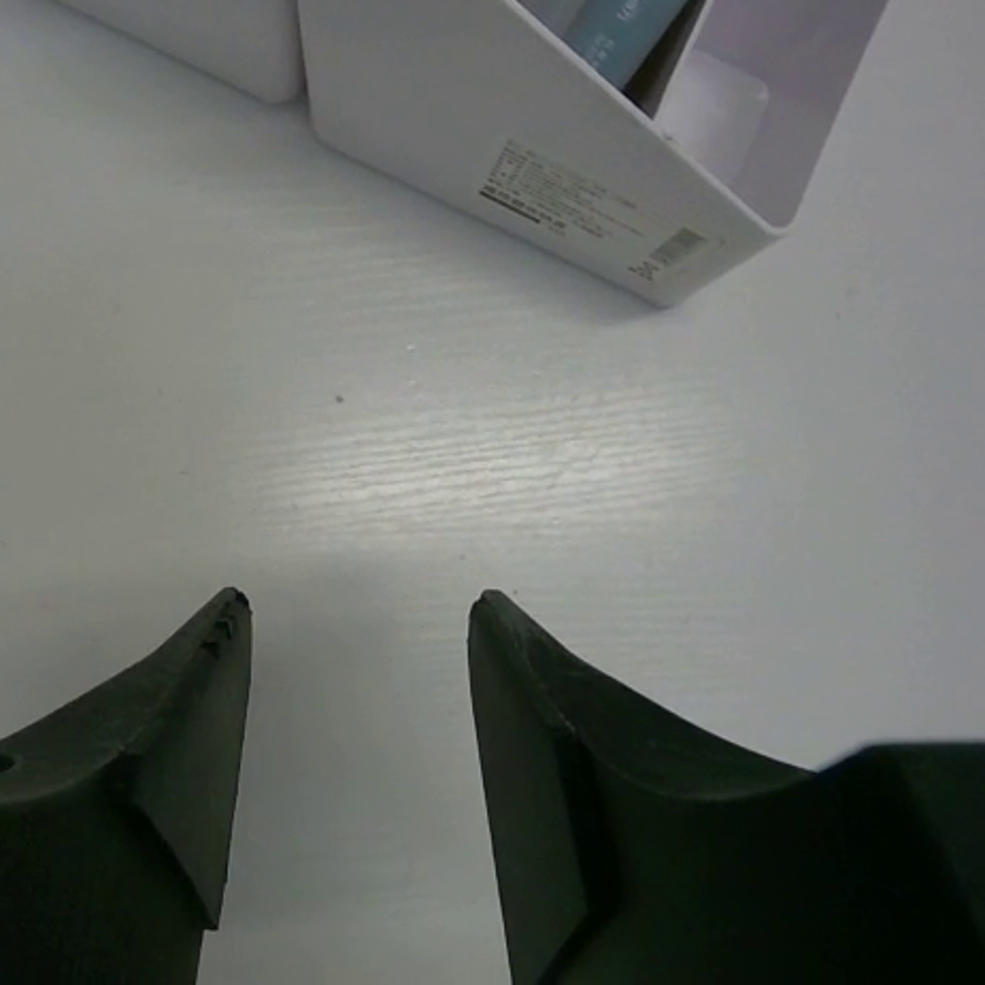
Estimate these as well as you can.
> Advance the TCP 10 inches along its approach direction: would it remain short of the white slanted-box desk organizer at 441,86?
no
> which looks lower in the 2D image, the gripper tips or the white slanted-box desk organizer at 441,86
the gripper tips
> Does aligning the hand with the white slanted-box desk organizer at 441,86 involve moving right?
yes
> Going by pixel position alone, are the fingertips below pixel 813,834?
no
